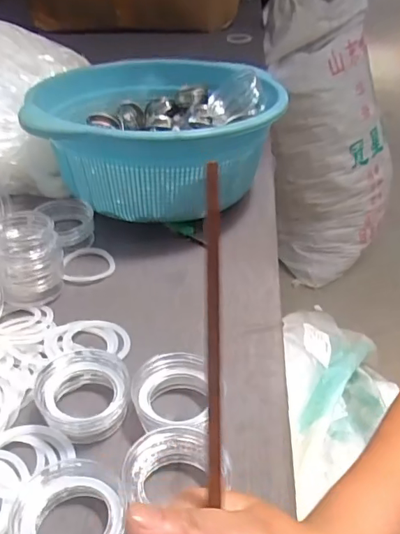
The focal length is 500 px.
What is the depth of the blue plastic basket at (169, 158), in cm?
58.8
